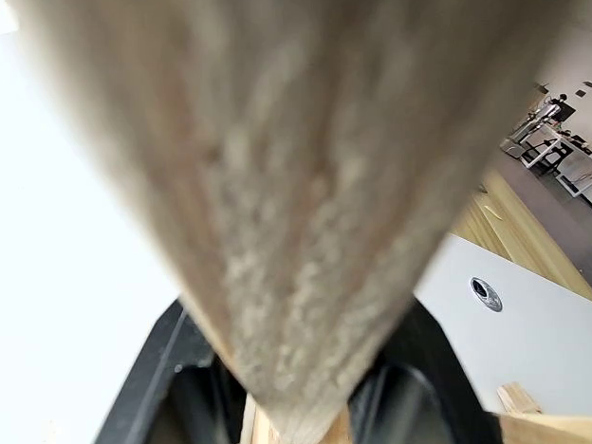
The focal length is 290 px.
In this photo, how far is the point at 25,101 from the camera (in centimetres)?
28.3

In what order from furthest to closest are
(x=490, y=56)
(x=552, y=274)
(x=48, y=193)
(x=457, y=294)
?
(x=552, y=274)
(x=457, y=294)
(x=48, y=193)
(x=490, y=56)

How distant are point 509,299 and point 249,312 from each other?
1.713ft

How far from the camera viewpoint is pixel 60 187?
242 millimetres

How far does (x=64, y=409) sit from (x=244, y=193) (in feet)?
0.660

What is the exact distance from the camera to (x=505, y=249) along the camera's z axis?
1.855 ft

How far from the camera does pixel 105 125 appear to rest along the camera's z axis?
0.036 m

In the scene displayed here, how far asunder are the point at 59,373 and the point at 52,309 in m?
0.042

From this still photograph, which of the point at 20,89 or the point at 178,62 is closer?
the point at 178,62

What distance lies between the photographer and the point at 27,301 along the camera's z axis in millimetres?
183

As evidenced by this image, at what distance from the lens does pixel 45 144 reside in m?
0.263

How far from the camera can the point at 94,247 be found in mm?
223

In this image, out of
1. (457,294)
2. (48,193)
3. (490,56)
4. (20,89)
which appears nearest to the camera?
(490,56)

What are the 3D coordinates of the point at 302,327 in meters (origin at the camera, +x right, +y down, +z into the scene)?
(0.001, 0.019, 0.051)

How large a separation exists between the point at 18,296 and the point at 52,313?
0.024 metres

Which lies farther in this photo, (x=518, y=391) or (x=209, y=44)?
(x=518, y=391)

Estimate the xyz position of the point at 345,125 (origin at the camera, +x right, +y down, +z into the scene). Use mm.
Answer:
(6, -12, 38)

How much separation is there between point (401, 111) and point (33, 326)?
0.777ft

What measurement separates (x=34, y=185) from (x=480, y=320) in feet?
1.641

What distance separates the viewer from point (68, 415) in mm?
157

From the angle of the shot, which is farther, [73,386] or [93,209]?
[93,209]

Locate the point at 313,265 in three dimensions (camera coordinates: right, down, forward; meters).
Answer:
(0.003, 0.007, 0.045)

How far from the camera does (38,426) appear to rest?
148 millimetres
